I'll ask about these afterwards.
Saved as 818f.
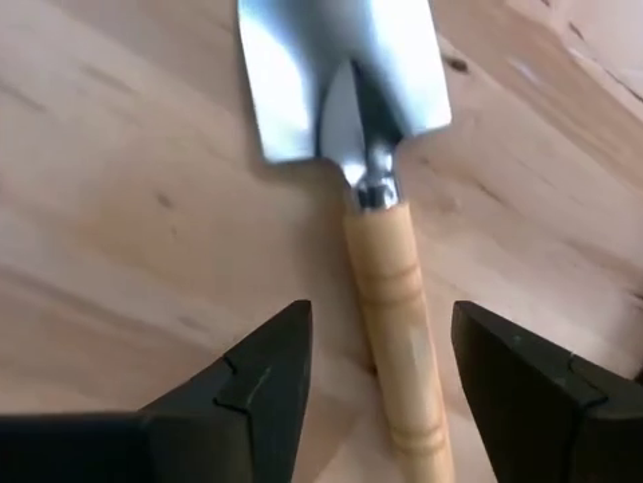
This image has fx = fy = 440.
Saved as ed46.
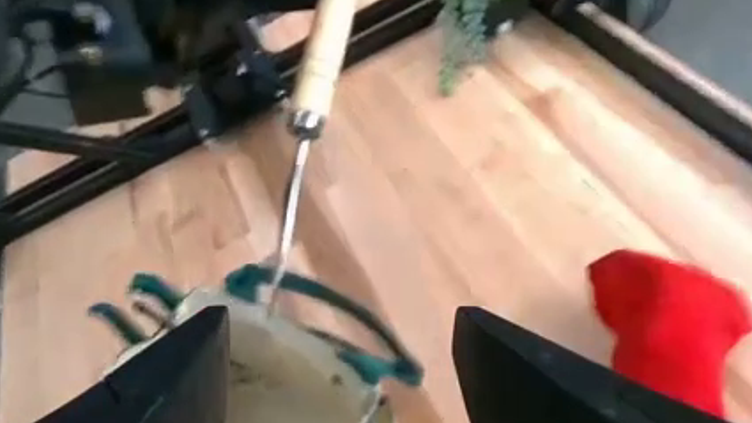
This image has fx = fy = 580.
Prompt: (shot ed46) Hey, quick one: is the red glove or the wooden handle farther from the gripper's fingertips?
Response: The red glove.

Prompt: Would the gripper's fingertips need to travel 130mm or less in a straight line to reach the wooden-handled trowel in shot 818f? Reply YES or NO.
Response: YES.

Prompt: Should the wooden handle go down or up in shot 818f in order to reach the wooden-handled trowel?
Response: Up.

